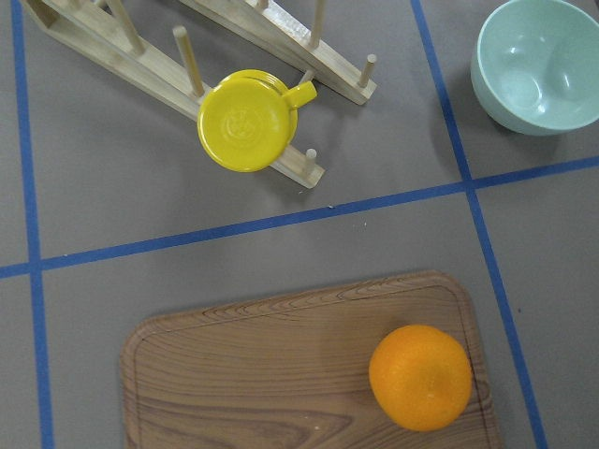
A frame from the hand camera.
1. 40 millimeters of clearance, enough for the orange?
No.
2. How much distance separates the camera from the yellow mug (millimetres)? Digits only.
304
